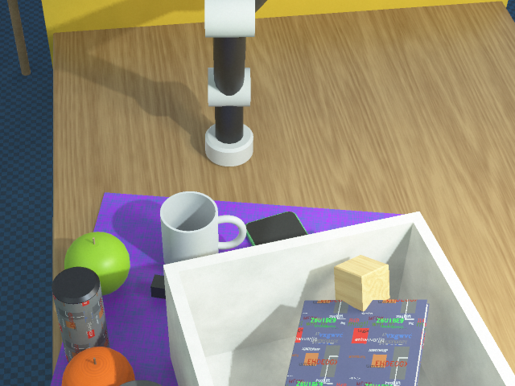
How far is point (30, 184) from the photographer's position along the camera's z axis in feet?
8.543

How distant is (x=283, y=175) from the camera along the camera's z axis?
1366 mm

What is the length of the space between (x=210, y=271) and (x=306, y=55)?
0.648 metres

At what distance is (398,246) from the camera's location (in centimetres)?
109.1

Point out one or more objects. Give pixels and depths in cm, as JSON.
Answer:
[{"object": "cube", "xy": [361, 281], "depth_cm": 100.7}, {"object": "mug", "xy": [193, 218], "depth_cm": 124.5}]

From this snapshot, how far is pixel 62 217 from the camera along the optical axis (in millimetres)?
1298

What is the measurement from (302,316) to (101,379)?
9.10 inches

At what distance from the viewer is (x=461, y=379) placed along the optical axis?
101.9 centimetres

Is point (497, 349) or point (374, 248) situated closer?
point (497, 349)

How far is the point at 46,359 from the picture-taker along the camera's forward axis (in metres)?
2.196

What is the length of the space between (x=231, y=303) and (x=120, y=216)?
0.953 ft

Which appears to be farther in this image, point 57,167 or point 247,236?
point 57,167

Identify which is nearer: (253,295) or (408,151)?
(253,295)

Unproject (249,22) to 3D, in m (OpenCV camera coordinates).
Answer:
(-0.009, -0.198, 1.091)

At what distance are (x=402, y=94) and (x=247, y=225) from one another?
0.389m

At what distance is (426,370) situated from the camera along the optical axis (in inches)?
43.91

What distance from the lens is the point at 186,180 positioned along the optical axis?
1.355 m

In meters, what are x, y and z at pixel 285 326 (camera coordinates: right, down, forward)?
(0.033, 0.161, 1.135)
